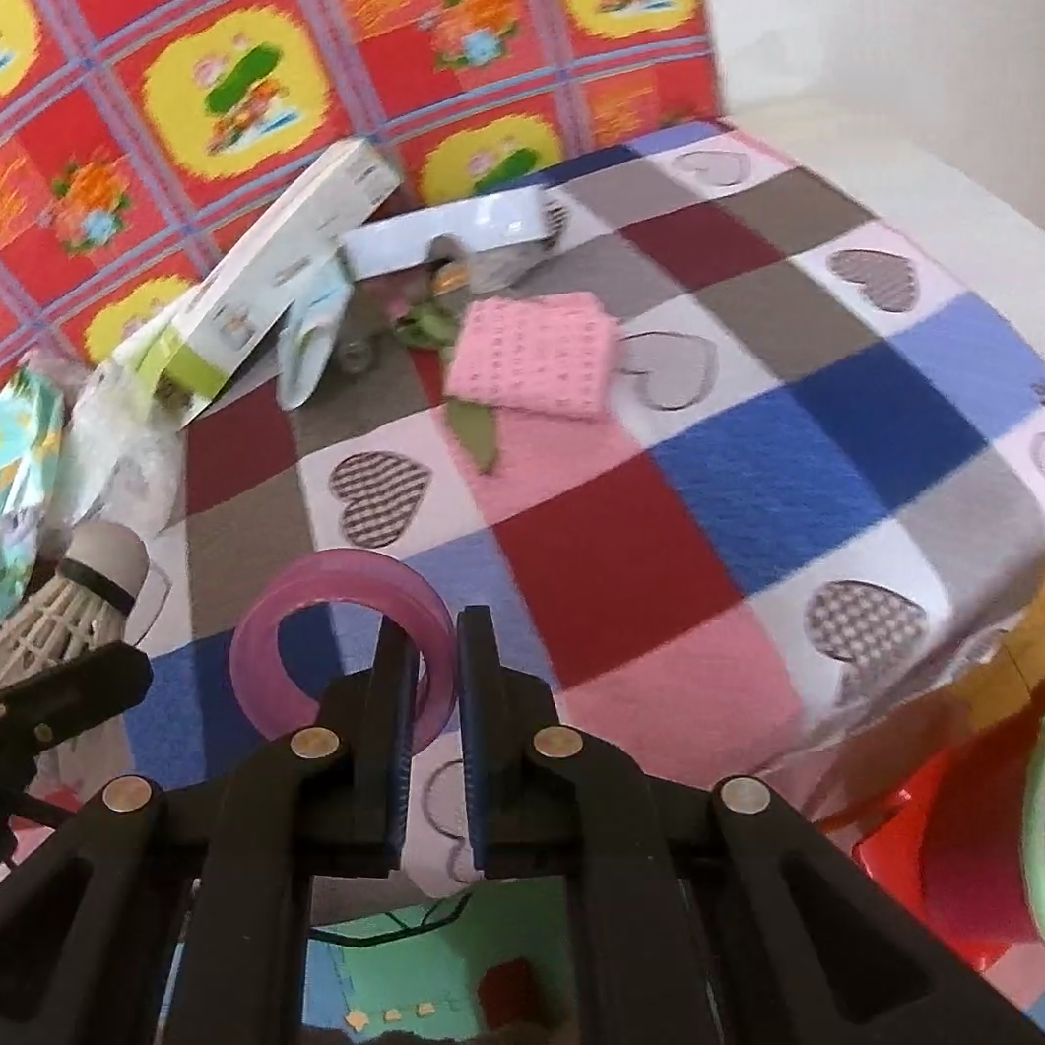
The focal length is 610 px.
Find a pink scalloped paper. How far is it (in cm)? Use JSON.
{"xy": [535, 357], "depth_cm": 26.7}
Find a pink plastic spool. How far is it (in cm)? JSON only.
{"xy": [370, 579], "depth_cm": 11.2}
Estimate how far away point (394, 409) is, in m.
0.308
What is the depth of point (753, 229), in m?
0.309
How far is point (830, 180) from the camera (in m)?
0.313
